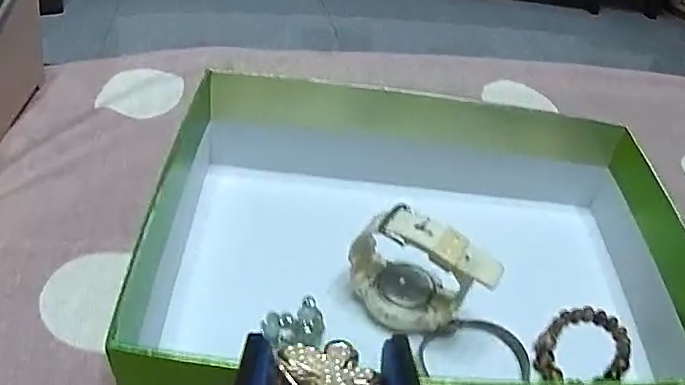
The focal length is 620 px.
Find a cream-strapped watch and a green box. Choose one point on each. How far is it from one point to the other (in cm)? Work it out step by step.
Cream-strapped watch: at (404, 299), depth ≈ 31.5 cm
Green box: at (265, 186), depth ≈ 39.7 cm
Difference across the image ≈ 9.9 cm
Depth difference = 39.7 - 31.5 = 8.2 cm
Straight-line distance = √(difference across the image² + depth difference²) = √(9.9² + 8.2²) = 12.9 cm
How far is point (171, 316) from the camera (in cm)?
30.7
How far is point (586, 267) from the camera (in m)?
0.37
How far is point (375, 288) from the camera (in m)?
0.32
